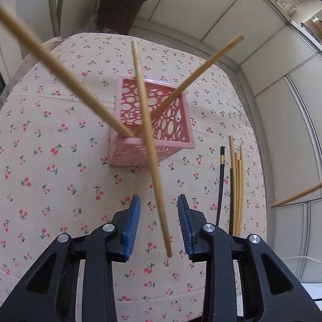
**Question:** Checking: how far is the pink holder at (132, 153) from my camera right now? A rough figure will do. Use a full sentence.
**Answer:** The pink holder at (132, 153) lies at roughly 16 centimeters from the camera.

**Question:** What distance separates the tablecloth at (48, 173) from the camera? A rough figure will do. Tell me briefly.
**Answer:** The depth of the tablecloth at (48, 173) is 17 centimeters.

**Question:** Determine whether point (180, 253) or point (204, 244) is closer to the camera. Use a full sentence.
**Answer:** Weighing point (180, 253) against point (204, 244) for camera distance, the nearer is point (204, 244).

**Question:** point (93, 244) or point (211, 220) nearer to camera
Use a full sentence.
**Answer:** Weighing point (93, 244) against point (211, 220) for camera distance, the nearer is point (93, 244).

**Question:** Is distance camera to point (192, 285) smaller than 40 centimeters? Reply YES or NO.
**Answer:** YES

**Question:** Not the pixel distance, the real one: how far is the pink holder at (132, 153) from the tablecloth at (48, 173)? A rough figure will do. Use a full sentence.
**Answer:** A straight line from the pink holder at (132, 153) to the tablecloth at (48, 173) would be 13 centimeters long.

